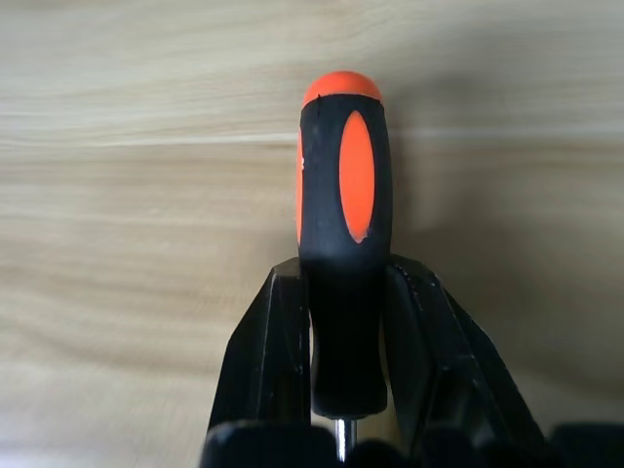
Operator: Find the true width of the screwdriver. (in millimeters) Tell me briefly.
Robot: Probably around 21 mm.
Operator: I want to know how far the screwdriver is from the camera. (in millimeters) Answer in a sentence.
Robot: The screwdriver sits about 86 mm away.
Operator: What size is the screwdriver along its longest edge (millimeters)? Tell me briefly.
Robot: Around 84 mm long.
